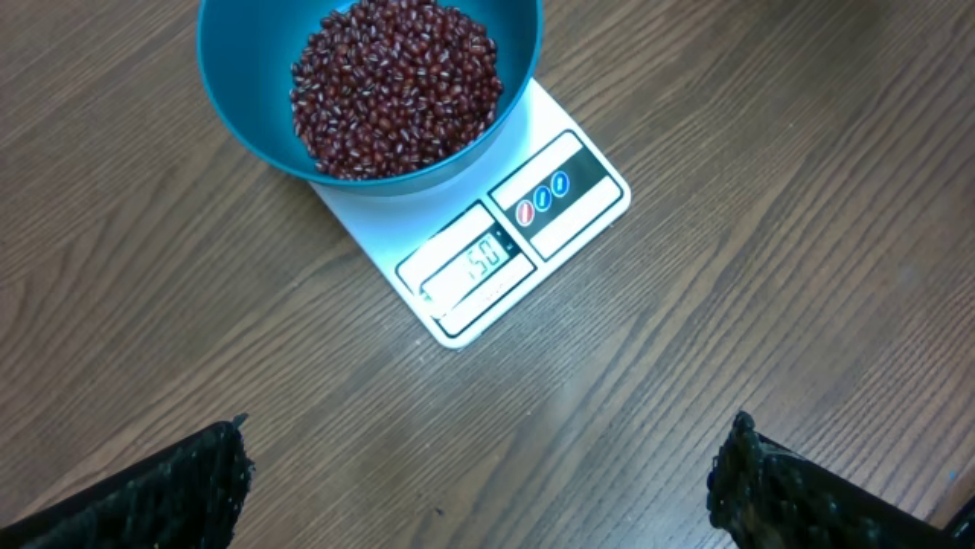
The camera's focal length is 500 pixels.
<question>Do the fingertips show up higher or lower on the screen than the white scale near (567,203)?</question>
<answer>Lower.</answer>
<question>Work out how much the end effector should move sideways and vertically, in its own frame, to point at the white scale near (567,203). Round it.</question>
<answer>5 centimeters to the right and 2 centimeters down.</answer>
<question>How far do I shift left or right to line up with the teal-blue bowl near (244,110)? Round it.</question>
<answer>12 centimeters to the left.</answer>
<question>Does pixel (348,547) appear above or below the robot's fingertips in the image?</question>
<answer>Below.</answer>
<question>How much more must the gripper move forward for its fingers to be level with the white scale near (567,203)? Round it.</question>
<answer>22 centimeters.</answer>
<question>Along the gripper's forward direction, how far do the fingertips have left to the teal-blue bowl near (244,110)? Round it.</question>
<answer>19 centimeters.</answer>
